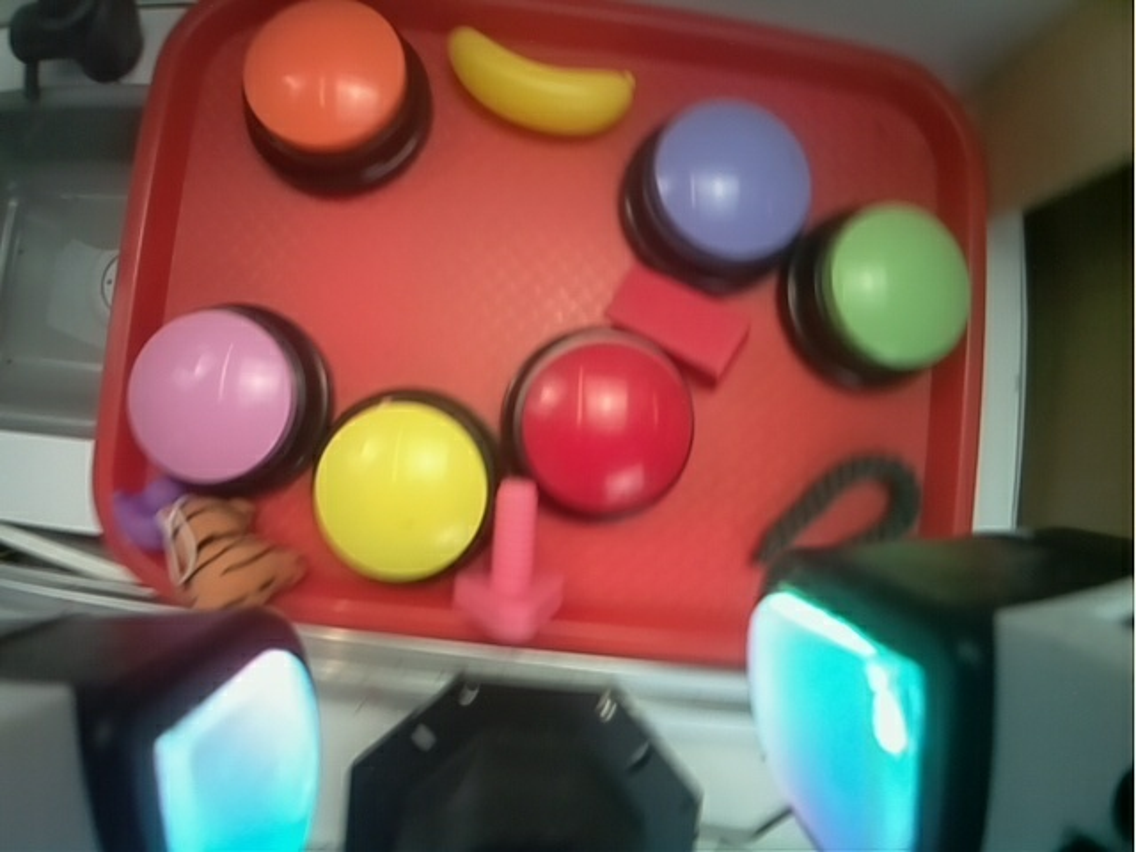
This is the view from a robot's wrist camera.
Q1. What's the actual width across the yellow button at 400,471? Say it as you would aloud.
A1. Seven centimetres

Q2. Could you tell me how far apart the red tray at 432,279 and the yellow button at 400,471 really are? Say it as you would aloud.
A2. Nine centimetres

